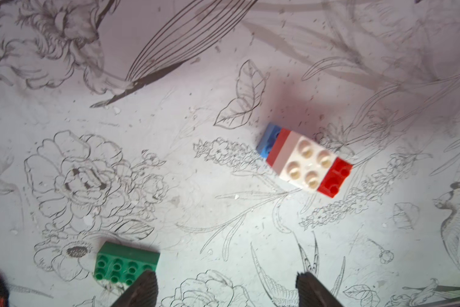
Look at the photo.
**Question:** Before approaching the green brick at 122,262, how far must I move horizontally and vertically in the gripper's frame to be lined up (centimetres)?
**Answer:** Left by 11.8 cm and down by 10.0 cm.

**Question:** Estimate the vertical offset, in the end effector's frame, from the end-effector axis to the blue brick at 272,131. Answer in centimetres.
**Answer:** Up by 2.8 cm.

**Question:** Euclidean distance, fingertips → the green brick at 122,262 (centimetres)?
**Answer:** 18.1 cm.

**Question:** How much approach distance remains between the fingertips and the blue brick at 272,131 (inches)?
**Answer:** 5.0 in.

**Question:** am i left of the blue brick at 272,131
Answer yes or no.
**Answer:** Yes.

